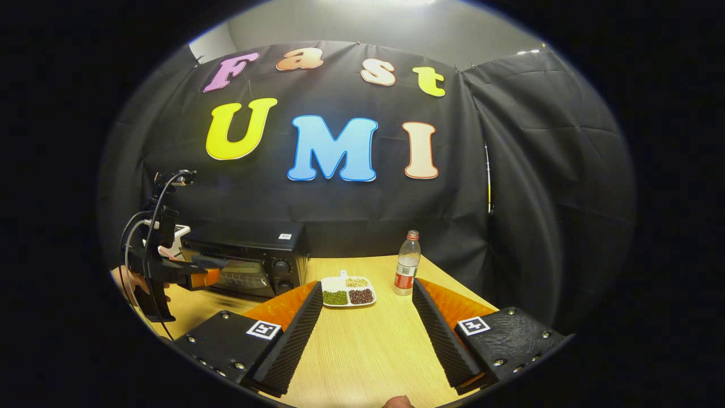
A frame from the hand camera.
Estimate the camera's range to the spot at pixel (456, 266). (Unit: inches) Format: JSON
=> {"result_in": 31.0}
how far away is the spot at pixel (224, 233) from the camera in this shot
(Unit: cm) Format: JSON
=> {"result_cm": 38.0}
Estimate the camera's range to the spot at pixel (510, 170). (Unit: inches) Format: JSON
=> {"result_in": 24.9}
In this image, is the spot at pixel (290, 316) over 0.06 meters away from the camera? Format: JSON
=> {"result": true}
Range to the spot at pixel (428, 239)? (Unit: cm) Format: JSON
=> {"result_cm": 75.3}
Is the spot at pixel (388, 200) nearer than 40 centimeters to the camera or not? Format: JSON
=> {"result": false}
